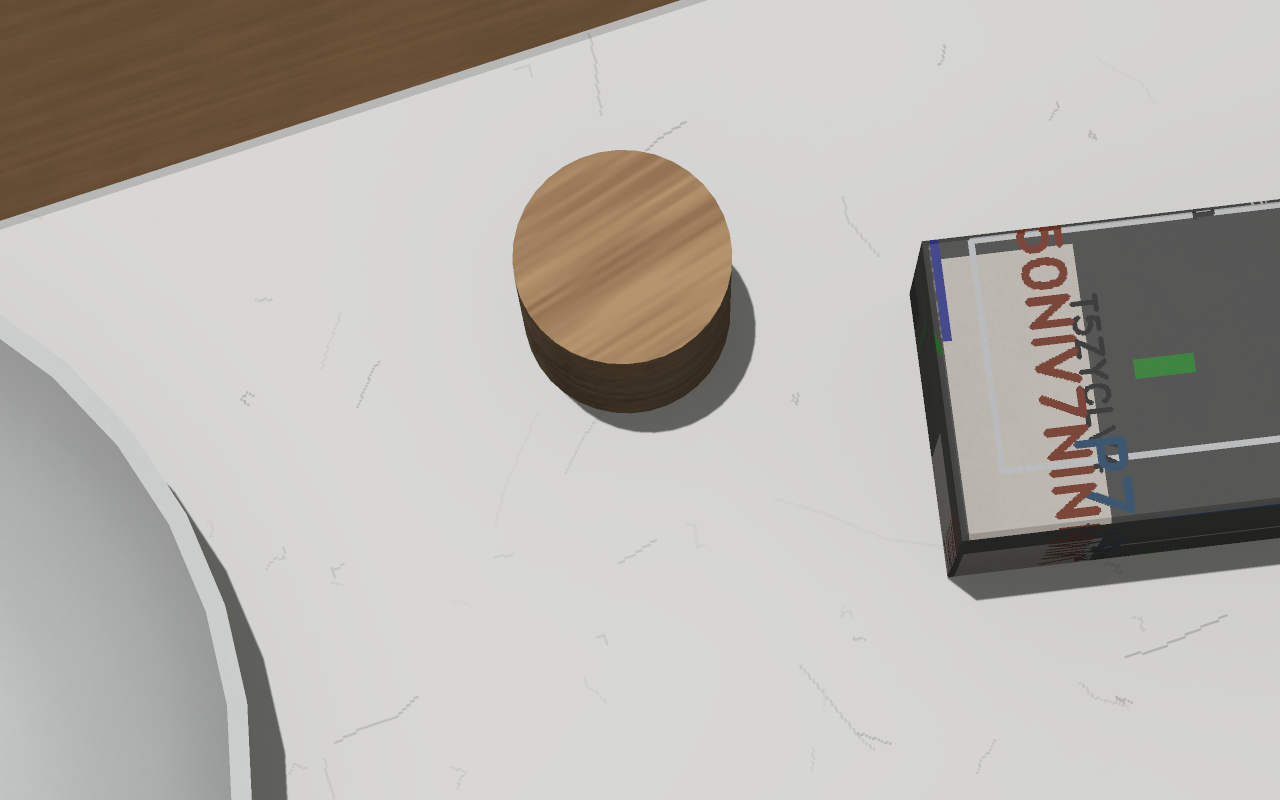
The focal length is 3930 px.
The cylinder at <624, 280> lies at roughly 59 centimetres from the camera.
A straight line from the surface at <1180, 437> to the surface at <544, 209> would be 10 centimetres long.
Relative to the camera, the surface at <962, 419> sits at a depth of 58 centimetres.
The surface at <709, 92> appears at a camera distance of 63 centimetres.
The z-distance from the camera to the surface at <1104, 250> is 59 centimetres.
The segment joining the surface at <709, 92> and the cylinder at <624, 280> has a length of 6 centimetres.
